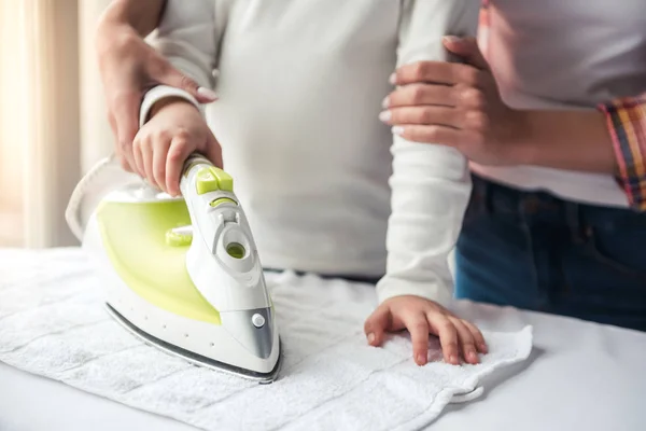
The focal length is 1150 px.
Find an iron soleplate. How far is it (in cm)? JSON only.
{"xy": [196, 357], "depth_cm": 88.9}
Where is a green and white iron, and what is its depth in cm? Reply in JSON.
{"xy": [180, 267], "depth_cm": 94.3}
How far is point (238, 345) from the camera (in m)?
0.87
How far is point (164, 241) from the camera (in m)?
1.00
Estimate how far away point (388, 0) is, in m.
1.09
